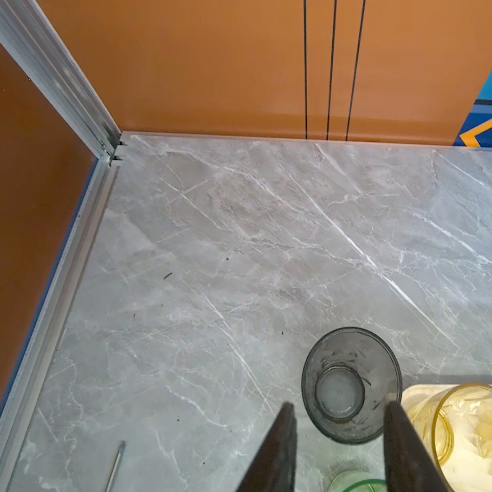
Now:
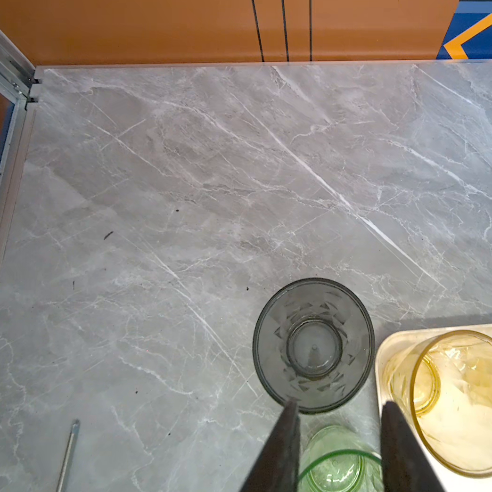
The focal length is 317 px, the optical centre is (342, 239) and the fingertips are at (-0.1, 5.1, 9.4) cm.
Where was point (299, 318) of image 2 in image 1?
[329, 363]
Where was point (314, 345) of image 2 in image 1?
[339, 390]
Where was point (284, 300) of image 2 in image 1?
[327, 344]
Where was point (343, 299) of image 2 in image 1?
[375, 347]
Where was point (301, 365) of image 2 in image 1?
[327, 408]
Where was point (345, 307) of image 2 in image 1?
[375, 355]
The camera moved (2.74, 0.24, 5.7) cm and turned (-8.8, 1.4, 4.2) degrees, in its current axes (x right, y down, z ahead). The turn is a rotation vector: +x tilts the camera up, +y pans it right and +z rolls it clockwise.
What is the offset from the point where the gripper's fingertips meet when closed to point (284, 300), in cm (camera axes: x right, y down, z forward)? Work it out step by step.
Match in image 1: (327, 344)
Lens distortion: small
With the camera's turn undone = (327, 344) rotated by (8.8, -1.4, -4.2) degrees = (326, 293)
Parallax in x = 326 - 284 = 42 px
Pixels from centre = 326 - 342 = -16 px
Depth = (focal length * move right - pixels from centre * move ahead) / parallax = (317 * 2.74 - (-16) * 5.7) / 42 = (868.58 - (-91.2)) / 42 = 959.78 / 42 = 22.9 cm
Right of the camera: about -4.2 cm
Down from the camera: about 4.1 cm
Offset = (right, down, depth) - fingertips = (-4.2, 4.1, 22.9) - (-0.1, 5.1, 9.4) = (-4.1, -1.0, 13.5) cm
Between the fingers? no
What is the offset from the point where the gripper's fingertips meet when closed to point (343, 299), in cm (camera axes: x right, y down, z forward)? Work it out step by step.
Match in image 1: (375, 347)
Lens distortion: small
With the camera's turn undone = (375, 347) rotated by (8.8, -1.4, -4.2) degrees = (372, 293)
Parallax in x = 372 - 343 = 29 px
Pixels from centre = 372 - 342 = 30 px
Depth = (focal length * move right - pixels from centre * move ahead) / parallax = (317 * 2.74 - 30 * 5.7) / 29 = (868.58 - 171) / 29 = 697.58 / 29 = 24.1 cm
Right of the camera: about 0.1 cm
Down from the camera: about 4.2 cm
Offset = (right, down, depth) - fingertips = (0.1, 4.2, 24.1) - (-0.1, 5.1, 9.4) = (0.2, -0.9, 14.7) cm
Between the fingers? no
